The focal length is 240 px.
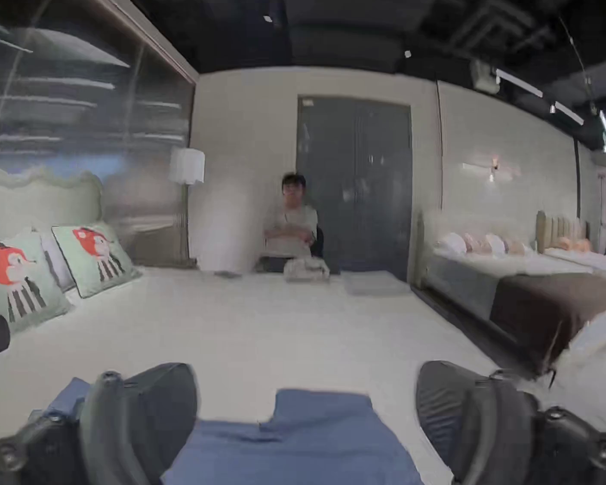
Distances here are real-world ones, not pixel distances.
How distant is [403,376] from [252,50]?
3.677 meters

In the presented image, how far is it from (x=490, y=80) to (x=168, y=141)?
4.373m

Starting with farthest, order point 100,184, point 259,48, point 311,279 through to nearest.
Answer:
point 259,48 → point 100,184 → point 311,279

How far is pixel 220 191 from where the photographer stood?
2.777 meters

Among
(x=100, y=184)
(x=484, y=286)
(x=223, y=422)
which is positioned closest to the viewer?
(x=223, y=422)

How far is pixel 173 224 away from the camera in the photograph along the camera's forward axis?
250.2 cm

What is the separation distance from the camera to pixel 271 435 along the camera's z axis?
0.309m

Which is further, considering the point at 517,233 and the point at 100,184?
the point at 517,233

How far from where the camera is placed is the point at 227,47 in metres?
2.576

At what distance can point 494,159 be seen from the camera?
2.665 meters

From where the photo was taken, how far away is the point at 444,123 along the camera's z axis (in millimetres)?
2642

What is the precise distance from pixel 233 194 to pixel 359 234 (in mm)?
1577

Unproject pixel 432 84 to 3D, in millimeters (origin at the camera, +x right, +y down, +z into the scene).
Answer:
(1761, -2202, 2606)

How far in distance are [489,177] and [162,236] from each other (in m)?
4.177

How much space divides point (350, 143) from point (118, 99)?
2465 millimetres

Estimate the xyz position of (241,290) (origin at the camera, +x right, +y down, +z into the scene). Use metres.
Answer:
(-0.271, 0.209, 1.040)

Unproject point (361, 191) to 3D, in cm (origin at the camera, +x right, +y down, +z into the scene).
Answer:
(69.7, -60.4, 281.3)

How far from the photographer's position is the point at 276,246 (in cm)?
173.8

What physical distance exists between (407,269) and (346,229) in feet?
3.113

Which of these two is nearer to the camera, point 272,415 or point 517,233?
point 272,415

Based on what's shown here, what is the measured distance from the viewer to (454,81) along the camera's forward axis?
2.577m

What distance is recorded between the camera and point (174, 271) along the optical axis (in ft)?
4.301
